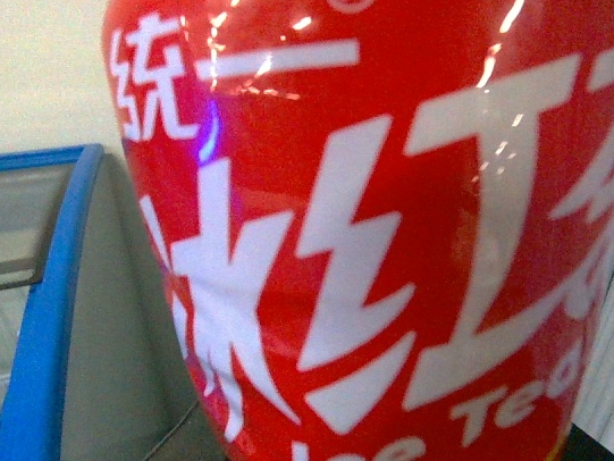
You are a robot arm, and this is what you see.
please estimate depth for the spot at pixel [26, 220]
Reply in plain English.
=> About 555mm from the camera.
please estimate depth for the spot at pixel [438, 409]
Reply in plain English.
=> About 64mm from the camera.
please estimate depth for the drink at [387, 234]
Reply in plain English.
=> About 59mm from the camera.
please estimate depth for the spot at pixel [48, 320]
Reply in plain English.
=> About 408mm from the camera.
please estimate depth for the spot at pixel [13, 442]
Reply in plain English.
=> About 319mm from the camera.
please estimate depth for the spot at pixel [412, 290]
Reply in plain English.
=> About 60mm from the camera.
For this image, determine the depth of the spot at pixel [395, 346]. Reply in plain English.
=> Looks like 62mm.
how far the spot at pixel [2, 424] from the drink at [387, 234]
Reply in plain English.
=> Somewhere around 382mm.
